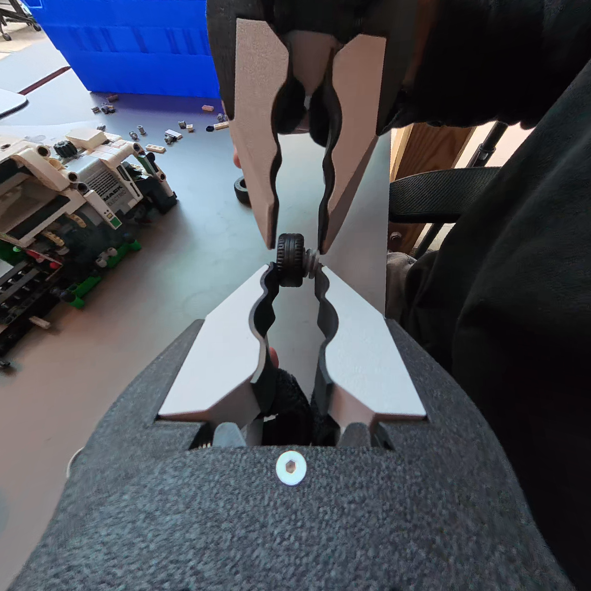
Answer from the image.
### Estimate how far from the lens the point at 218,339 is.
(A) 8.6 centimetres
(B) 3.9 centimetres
A

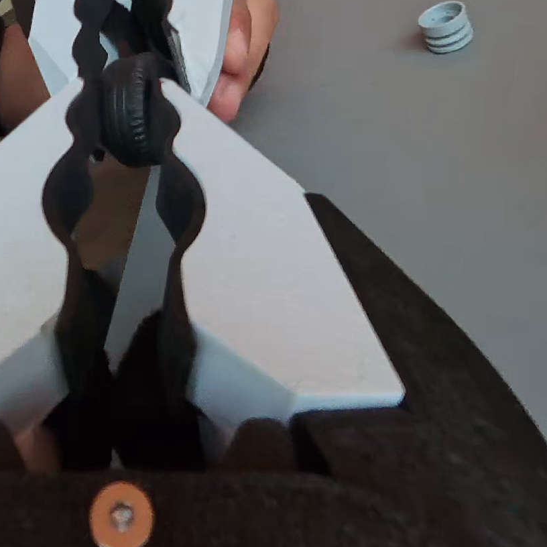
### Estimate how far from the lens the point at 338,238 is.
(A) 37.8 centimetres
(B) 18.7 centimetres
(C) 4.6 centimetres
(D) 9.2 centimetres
D

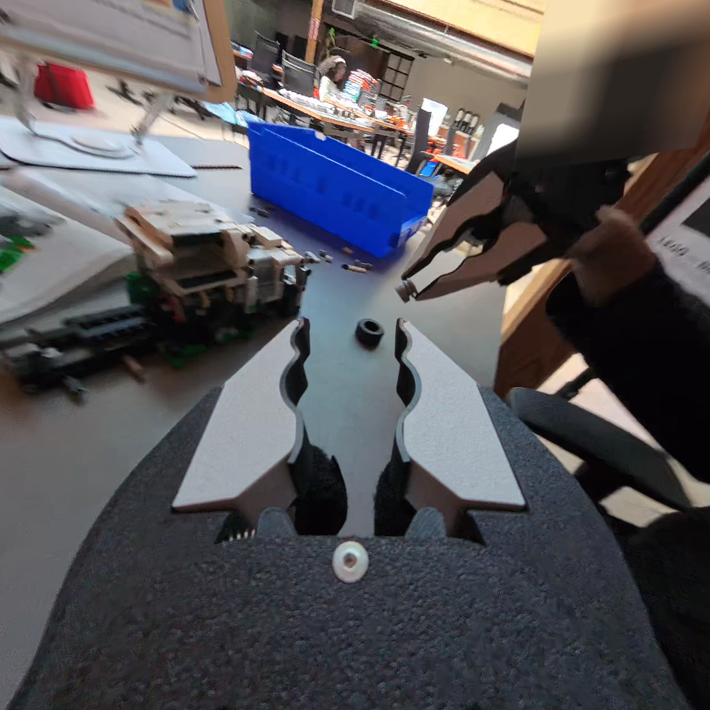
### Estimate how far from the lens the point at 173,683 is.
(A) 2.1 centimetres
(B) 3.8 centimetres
B

